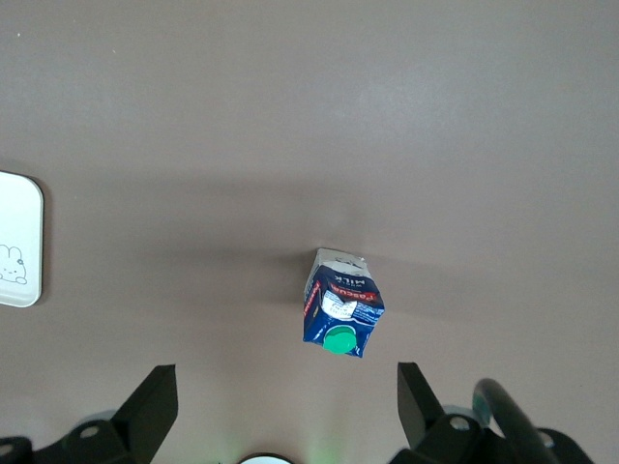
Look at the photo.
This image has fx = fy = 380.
How far is the spot at (65, 109) from where the picture was taken, in inches? Number only.
21

the depth at the spot at (582, 443), in inches? Number only.
25

What margin of depth does the spot at (101, 284) have over the spot at (527, 449), in inches? Number only.
20

which is nearer, the spot at (116, 122) or the spot at (327, 317)
spot at (327, 317)

Please compute the straight-line distance between the spot at (45, 407) and the spot at (327, 317). [inches] Number only.
25

what is distance of the spot at (45, 407) to the camera
[inches] Number only.
27

